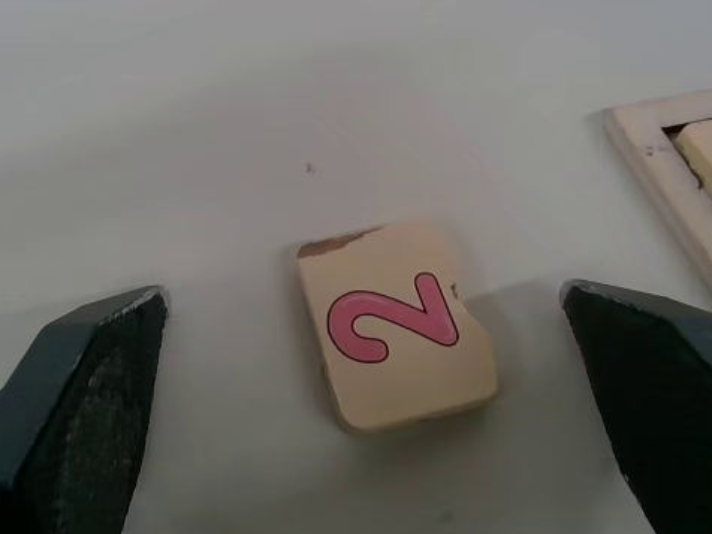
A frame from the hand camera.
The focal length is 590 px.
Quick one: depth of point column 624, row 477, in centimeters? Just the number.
9.4
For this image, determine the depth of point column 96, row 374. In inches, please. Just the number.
2.7
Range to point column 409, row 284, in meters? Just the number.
0.109
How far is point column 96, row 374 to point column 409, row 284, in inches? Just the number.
2.3
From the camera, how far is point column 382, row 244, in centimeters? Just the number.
11.4
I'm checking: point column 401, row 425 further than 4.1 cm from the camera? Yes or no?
Yes.
